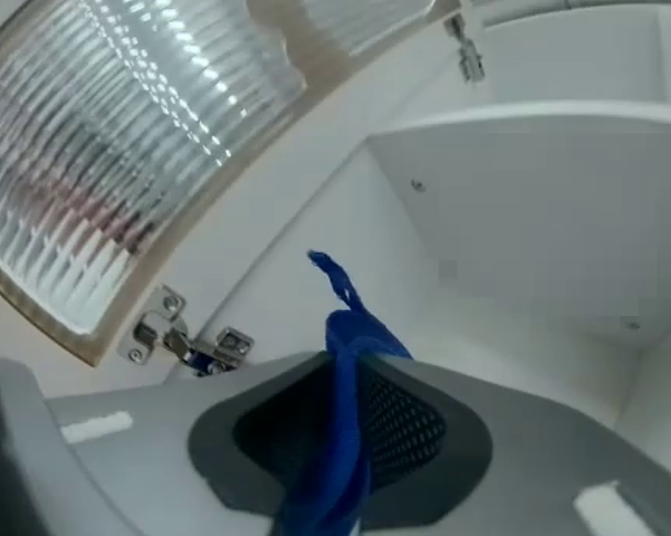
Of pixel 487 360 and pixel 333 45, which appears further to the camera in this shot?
pixel 487 360

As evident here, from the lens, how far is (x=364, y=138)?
0.599 feet

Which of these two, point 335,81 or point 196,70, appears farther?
point 335,81

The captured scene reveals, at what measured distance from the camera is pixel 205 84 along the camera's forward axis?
0.378ft

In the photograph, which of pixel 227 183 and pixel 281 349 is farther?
pixel 281 349

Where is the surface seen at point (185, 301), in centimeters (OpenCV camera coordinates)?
(-10.4, 2.5, 15.0)

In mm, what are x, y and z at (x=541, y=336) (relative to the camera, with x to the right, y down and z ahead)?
(221, 81, 201)

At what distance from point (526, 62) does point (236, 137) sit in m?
0.42

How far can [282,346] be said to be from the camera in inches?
7.98

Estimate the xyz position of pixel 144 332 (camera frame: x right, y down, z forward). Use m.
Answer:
(-0.129, 0.046, 0.136)

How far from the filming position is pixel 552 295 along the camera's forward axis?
17.4 cm

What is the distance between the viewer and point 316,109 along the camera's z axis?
155 mm

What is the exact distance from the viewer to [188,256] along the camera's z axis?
0.14 m

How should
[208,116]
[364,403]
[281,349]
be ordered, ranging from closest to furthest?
1. [364,403]
2. [208,116]
3. [281,349]

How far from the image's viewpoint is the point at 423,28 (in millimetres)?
175

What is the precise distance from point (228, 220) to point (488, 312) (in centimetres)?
29.3

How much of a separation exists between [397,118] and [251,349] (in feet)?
0.81

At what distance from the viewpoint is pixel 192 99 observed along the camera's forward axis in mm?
116

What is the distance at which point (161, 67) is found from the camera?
0.10 metres

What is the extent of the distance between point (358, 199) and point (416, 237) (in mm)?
96

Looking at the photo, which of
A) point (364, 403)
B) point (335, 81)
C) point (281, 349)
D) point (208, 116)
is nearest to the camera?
point (364, 403)

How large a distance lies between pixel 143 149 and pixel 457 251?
0.29m

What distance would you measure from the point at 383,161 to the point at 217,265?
16.0 cm
